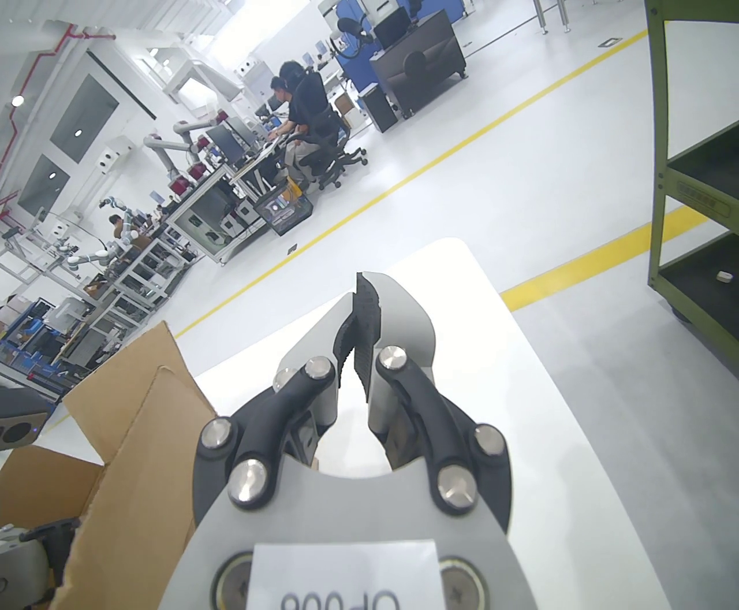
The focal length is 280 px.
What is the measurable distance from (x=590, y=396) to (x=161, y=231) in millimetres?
5404

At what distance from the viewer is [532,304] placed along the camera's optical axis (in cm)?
97.6

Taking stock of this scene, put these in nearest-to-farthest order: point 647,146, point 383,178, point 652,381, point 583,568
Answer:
point 583,568 → point 652,381 → point 647,146 → point 383,178

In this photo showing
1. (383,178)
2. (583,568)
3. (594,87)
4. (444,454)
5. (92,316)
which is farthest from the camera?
(92,316)

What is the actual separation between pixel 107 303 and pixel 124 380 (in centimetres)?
514.3

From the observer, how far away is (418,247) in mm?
1575

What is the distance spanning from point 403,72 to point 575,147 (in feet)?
7.481

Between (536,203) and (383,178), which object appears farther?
(383,178)

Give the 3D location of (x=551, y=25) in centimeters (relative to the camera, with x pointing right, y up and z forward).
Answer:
(198.1, 278.0, 250.2)

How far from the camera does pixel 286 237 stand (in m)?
2.923

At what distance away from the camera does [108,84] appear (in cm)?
419.8

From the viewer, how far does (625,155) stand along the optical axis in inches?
44.18

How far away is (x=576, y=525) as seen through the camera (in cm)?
17.4

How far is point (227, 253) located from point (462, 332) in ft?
13.360

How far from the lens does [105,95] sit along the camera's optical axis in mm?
4286

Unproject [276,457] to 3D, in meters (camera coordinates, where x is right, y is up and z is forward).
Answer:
(-0.018, -0.036, 0.061)

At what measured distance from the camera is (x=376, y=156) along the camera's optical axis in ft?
9.576

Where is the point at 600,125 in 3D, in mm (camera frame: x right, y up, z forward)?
(1280, 908, 1333)

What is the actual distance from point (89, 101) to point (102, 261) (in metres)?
2.847

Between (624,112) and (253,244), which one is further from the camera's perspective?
(253,244)

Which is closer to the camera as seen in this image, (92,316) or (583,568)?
(583,568)

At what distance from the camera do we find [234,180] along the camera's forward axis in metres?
2.939

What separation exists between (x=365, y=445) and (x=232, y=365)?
1.529 ft
